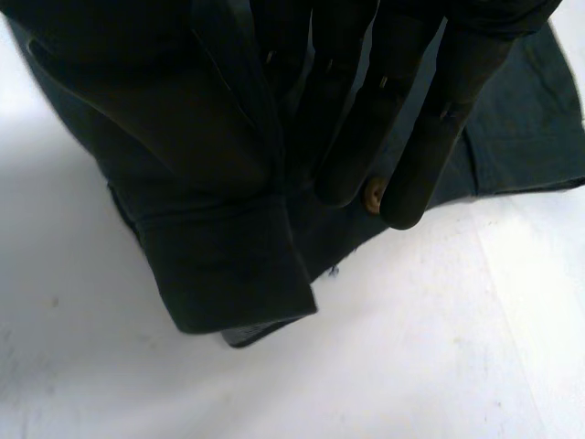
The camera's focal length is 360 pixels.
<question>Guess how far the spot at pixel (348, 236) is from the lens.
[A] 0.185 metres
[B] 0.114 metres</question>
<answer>[A] 0.185 metres</answer>
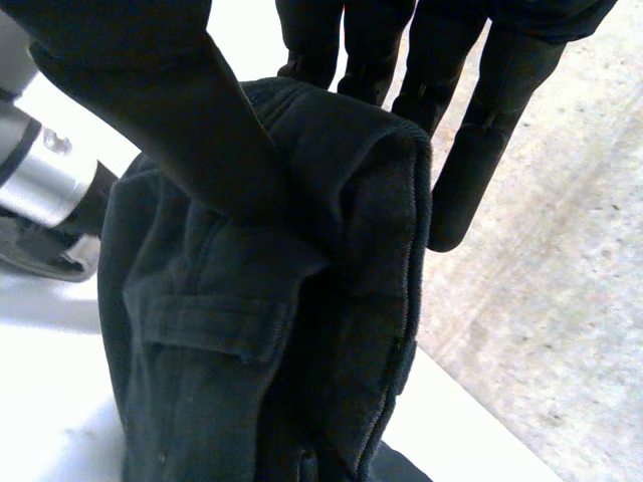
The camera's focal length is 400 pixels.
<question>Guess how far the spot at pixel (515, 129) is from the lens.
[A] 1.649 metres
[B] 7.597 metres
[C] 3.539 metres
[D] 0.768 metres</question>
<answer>[D] 0.768 metres</answer>
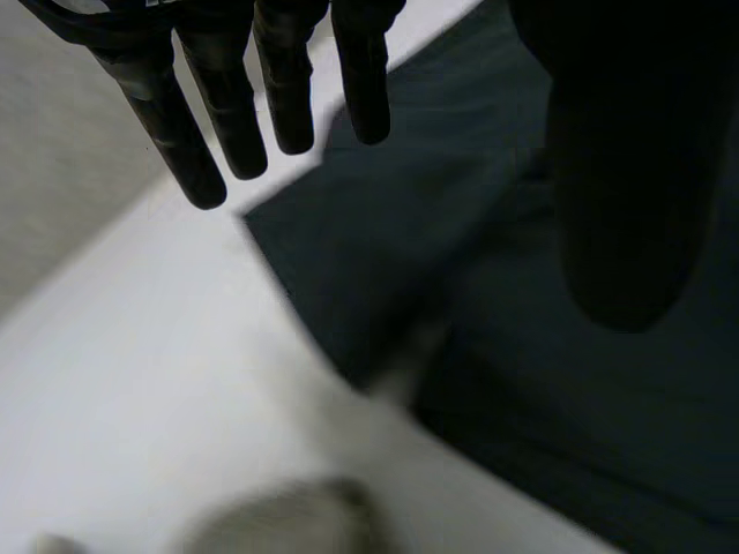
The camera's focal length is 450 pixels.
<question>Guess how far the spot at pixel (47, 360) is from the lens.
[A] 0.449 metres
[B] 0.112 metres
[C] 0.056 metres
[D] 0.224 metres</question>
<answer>[A] 0.449 metres</answer>
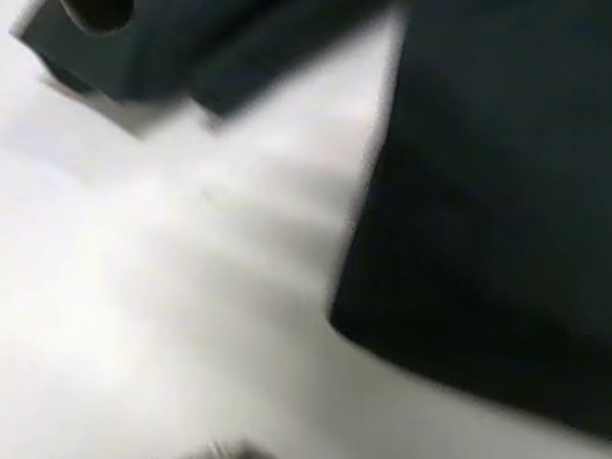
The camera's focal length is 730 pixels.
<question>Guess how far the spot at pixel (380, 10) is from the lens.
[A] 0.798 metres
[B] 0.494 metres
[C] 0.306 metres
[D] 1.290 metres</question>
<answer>[C] 0.306 metres</answer>
